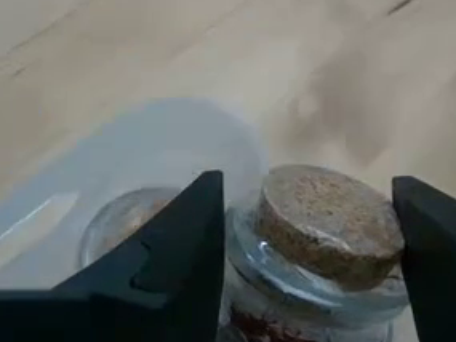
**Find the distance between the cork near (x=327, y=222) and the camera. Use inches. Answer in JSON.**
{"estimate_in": 3.5}

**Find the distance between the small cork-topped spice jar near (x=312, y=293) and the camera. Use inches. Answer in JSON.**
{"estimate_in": 3.4}

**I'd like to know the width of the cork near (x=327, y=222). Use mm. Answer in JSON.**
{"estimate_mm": 26}

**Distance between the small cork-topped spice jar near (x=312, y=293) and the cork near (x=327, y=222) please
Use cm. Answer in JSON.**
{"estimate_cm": 1.2}

